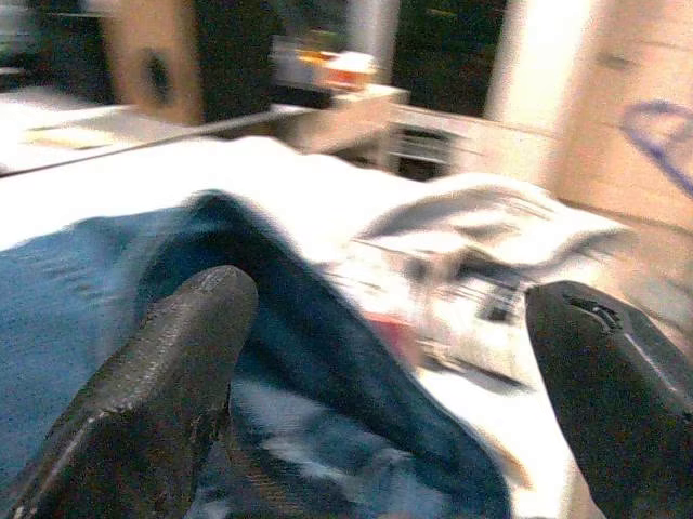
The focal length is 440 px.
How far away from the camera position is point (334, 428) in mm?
185

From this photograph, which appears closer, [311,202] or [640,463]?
[640,463]

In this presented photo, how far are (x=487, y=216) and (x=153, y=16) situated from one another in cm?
77.3

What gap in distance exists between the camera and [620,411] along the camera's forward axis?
0.223 ft

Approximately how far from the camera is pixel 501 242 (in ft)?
1.367

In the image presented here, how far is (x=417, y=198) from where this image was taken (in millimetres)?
357

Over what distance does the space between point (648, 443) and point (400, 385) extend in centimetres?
12.1

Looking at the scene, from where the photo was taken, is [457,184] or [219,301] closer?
[219,301]

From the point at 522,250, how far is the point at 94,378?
0.361 metres

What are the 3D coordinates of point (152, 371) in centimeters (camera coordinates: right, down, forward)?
(-2.8, 1.5, 6.2)

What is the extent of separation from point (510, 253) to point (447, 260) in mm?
90

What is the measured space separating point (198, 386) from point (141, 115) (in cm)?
97.8

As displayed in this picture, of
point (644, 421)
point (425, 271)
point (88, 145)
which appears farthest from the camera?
point (88, 145)

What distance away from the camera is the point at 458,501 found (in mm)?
190

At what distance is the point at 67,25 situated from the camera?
0.916 metres

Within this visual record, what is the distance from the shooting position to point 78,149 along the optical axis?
0.710m

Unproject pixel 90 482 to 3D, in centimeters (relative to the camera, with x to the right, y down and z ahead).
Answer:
(-3.2, 2.7, 5.3)

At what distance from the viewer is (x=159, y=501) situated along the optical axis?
64 millimetres

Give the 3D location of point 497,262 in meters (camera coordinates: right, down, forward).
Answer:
(0.111, 0.000, 0.333)

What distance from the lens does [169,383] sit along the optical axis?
2.46 inches

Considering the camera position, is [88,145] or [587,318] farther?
[88,145]

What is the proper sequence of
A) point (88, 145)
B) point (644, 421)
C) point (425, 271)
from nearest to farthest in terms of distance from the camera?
point (644, 421) → point (425, 271) → point (88, 145)

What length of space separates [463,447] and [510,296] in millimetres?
151
